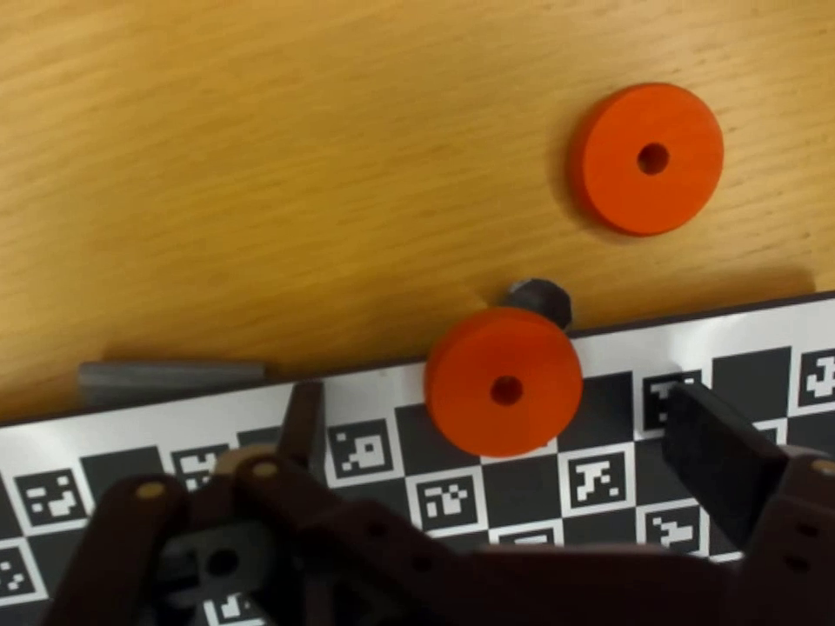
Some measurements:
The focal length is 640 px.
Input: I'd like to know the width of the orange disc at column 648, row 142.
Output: 3.7 centimetres
